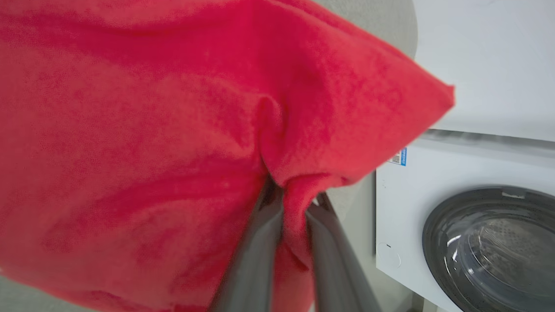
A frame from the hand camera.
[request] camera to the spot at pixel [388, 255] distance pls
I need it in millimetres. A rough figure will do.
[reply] ~804 millimetres
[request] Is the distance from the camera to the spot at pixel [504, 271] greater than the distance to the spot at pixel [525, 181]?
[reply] yes
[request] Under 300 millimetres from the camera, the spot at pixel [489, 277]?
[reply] no
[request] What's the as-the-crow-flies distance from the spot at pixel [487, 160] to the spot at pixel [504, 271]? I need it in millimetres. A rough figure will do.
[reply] ~351 millimetres
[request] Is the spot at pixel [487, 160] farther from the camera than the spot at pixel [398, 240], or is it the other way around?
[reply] the spot at pixel [398, 240]
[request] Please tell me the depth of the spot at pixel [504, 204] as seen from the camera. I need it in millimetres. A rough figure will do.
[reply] ~523 millimetres
